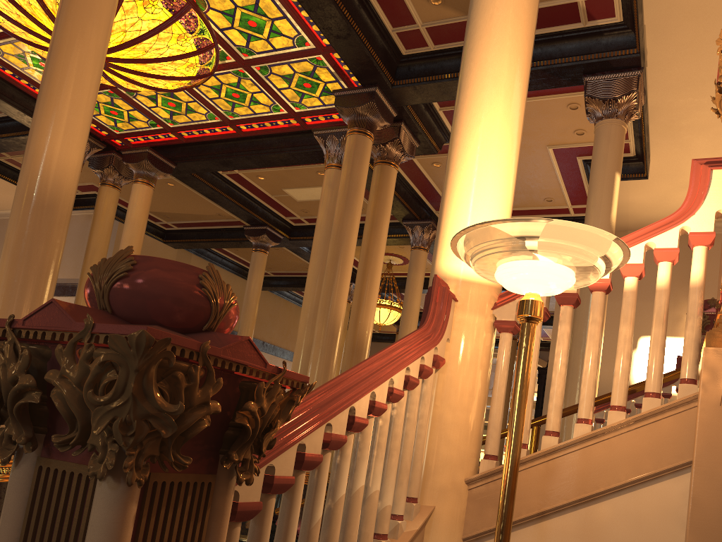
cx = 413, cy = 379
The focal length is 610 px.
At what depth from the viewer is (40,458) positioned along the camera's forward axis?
1112mm

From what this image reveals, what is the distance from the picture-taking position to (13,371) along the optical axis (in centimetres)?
105

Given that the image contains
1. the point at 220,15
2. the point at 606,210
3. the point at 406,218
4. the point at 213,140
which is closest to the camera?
the point at 606,210

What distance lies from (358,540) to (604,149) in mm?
6278

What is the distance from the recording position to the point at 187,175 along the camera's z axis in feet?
37.7

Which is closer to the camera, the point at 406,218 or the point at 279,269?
the point at 406,218

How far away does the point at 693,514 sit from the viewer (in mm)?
2231

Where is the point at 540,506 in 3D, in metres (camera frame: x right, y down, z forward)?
(0.56, 0.53, 2.59)

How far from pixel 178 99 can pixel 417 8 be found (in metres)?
4.44

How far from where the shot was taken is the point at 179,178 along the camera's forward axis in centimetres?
1168

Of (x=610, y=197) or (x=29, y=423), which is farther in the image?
(x=610, y=197)

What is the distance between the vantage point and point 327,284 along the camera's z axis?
7.81 meters

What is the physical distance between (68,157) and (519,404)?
392 cm

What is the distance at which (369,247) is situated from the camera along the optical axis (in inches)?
340

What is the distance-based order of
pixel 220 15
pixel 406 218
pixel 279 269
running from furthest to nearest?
pixel 279 269 → pixel 406 218 → pixel 220 15

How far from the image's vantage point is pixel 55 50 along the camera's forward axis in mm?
4248

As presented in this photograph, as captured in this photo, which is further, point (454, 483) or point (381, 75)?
point (381, 75)

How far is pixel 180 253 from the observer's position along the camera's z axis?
656 inches

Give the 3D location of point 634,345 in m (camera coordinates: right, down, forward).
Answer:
(4.40, -0.68, 11.97)

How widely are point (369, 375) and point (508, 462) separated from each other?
56 centimetres

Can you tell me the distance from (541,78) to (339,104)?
2600 mm

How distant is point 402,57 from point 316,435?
7.25 m

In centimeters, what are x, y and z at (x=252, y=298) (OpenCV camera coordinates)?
(-354, -182, 1368)
